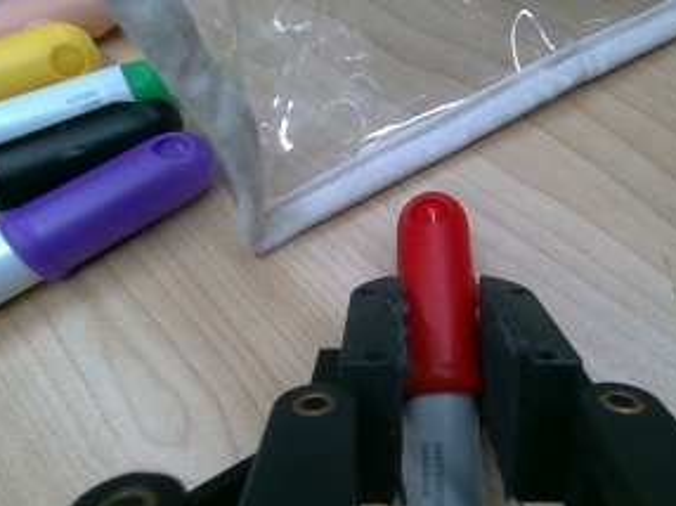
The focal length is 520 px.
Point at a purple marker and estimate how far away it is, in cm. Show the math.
Position in the image: (50, 232)
Endpoints: (26, 204), (62, 273)
Size in the image = sqrt((62 - 26)**2 + (273 - 204)**2) = 78 px
Actual size ~ 1.7 cm
Distance from the camera = focal length * actual size / size in the image = 520 * 1.7 / 78 = 11.3 cm
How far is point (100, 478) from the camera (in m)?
0.102
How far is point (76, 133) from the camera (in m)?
0.123
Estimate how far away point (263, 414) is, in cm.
10.8
